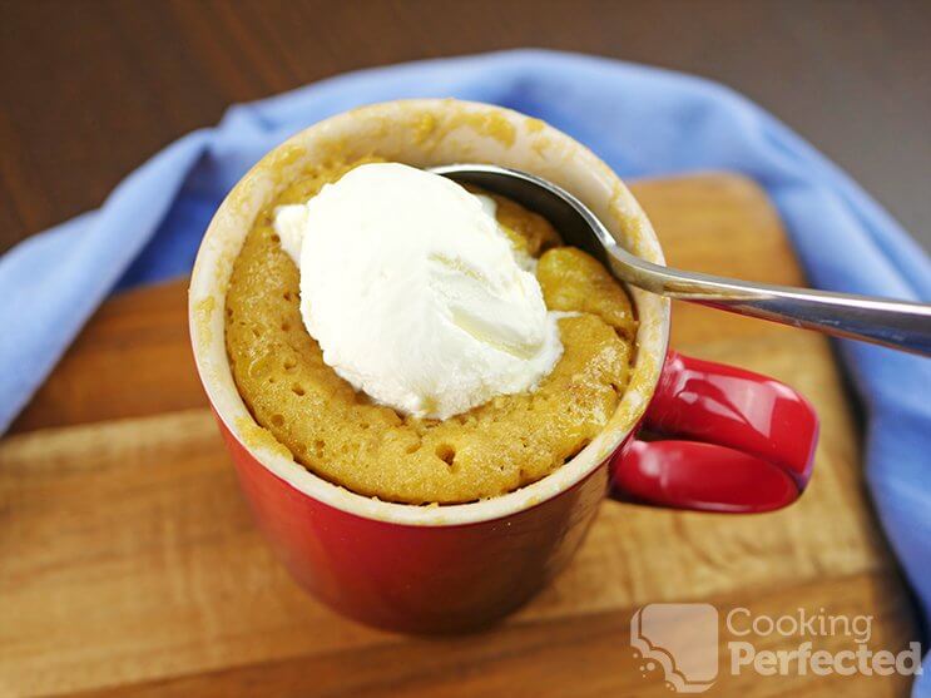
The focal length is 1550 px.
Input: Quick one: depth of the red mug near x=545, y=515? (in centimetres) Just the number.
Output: 27.0
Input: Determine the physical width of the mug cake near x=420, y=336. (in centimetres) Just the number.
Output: 7.2
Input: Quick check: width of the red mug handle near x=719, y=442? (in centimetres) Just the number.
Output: 3.8
